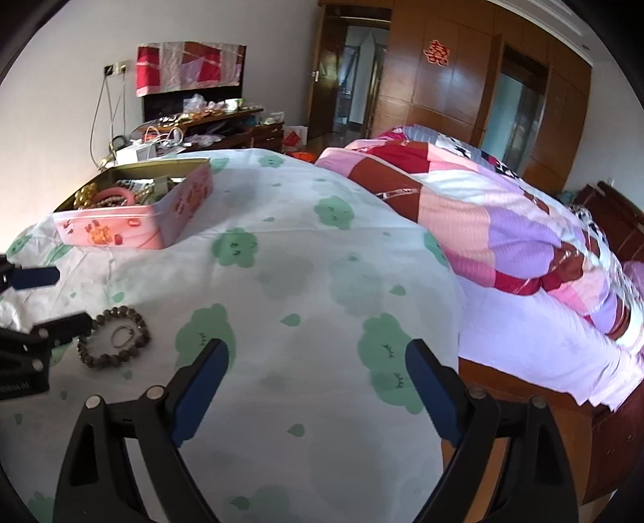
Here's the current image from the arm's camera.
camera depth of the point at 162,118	109.4 cm
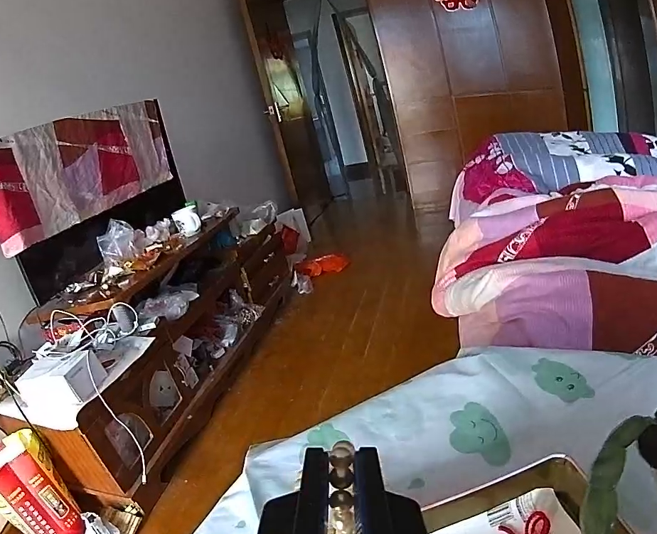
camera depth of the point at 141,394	110.8 cm
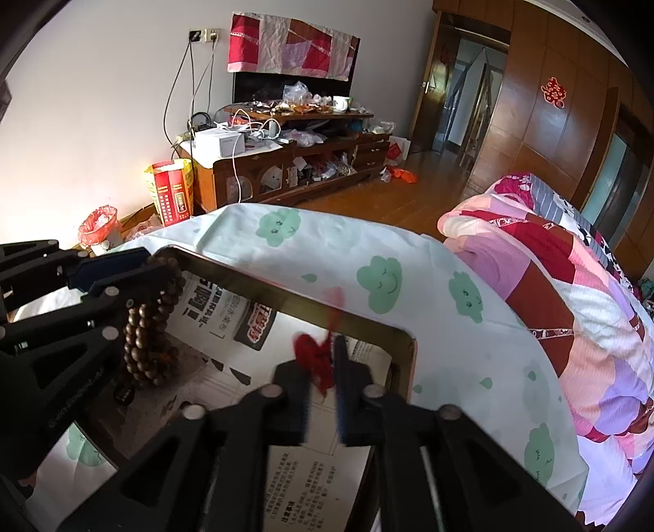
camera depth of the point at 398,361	16.3 cm
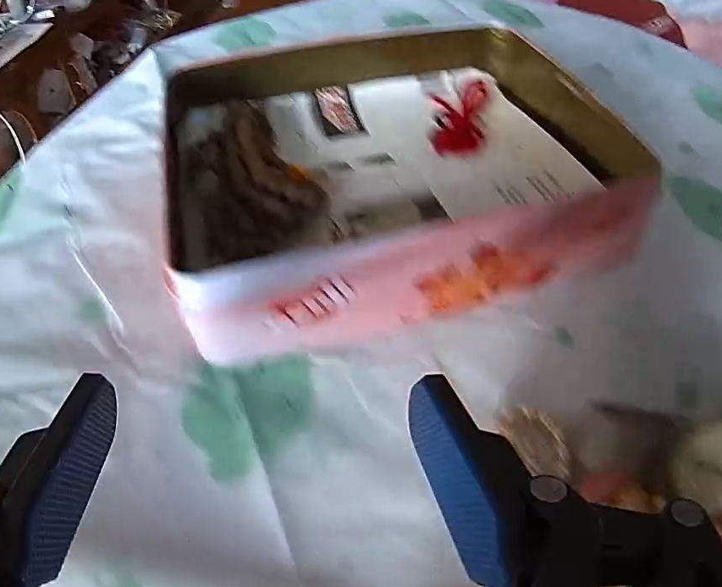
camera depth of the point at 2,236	20.8 cm
